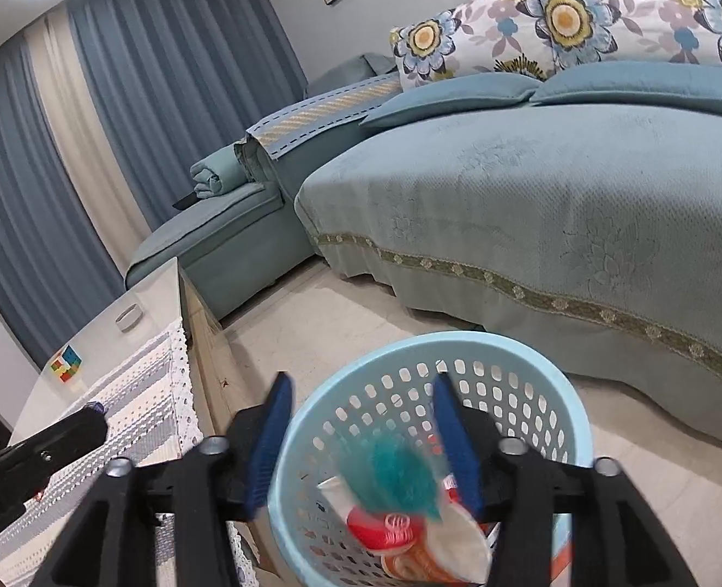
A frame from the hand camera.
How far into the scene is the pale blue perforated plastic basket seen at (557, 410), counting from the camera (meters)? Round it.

~0.22 meters.

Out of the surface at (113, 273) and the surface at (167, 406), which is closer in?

The surface at (167, 406).

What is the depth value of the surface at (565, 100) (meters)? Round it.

~0.55 meters.

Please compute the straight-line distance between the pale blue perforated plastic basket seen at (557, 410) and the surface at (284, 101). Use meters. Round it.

~2.58 meters.

